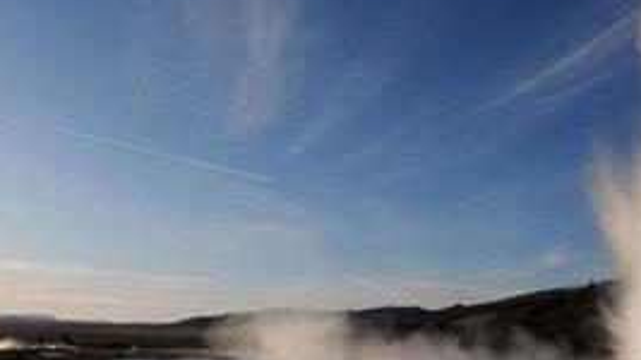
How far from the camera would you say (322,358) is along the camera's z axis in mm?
71494

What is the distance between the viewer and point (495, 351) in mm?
72830

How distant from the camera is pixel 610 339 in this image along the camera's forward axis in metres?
70.9

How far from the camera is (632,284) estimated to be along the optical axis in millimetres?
23728

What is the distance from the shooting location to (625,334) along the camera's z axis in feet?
76.3
